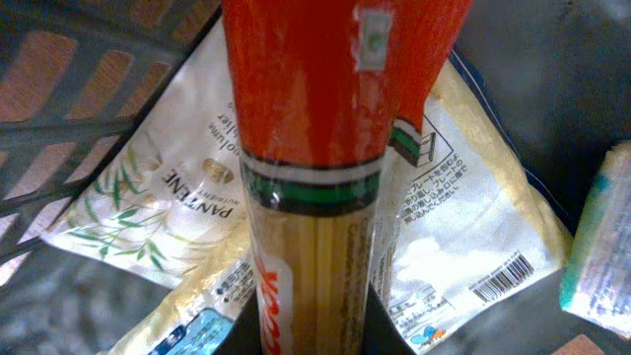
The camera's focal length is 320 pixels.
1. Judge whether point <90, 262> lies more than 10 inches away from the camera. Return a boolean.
false
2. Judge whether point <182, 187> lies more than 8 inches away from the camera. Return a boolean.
false
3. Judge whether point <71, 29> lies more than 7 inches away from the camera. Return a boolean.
false
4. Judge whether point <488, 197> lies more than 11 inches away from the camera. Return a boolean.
false
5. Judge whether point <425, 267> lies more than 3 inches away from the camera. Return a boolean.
true
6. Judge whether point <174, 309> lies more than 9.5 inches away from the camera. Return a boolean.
false
